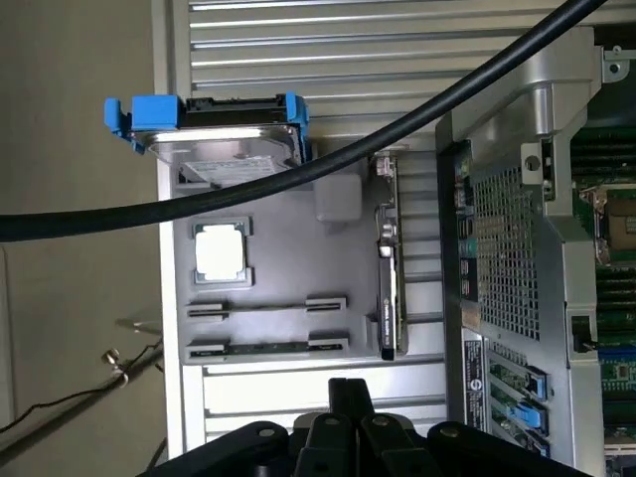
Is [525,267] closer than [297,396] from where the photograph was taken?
Yes

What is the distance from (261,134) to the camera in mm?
232

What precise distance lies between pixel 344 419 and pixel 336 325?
25.9 centimetres

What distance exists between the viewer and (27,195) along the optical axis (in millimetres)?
1248

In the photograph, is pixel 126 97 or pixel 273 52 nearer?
pixel 273 52

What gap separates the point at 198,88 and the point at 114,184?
1.010 metres

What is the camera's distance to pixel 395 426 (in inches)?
4.21

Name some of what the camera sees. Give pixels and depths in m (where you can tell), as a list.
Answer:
- grey parts tray [289,258]: 0.371 m
- processor chip [221,251]: 0.357 m
- expansion card [388,283]: 0.296 m
- ram [269,348]: 0.359 m
- thick black cable [328,164]
- blue caddy [214,123]: 0.227 m

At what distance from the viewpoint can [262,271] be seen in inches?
14.59

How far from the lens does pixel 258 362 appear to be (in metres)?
0.361

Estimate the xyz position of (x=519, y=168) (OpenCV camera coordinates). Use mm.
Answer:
(131, -48, 252)

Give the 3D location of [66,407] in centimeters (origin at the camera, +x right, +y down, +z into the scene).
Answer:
(-27.1, 17.8, 41.8)

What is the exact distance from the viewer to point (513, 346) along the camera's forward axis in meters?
0.265

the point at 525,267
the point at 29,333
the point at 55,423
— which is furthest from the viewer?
the point at 29,333

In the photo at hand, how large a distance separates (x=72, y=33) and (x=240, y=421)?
144.7cm

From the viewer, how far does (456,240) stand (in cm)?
36.2

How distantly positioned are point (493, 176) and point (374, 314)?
0.159 m

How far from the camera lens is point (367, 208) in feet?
1.226
